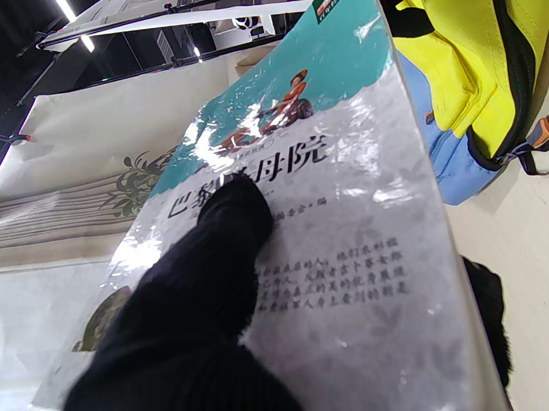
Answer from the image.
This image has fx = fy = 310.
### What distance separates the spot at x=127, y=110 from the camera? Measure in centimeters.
Its depth is about 110.9 centimeters.

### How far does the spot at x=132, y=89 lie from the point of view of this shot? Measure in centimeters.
Maybe 118.1 centimeters.

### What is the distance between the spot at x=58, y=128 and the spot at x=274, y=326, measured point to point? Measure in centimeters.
approx 133.0 centimeters

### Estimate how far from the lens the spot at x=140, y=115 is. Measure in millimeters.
Its depth is about 1076 millimeters.

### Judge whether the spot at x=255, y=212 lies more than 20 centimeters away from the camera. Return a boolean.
False

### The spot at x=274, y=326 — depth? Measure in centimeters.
I'd say 8.2 centimeters.

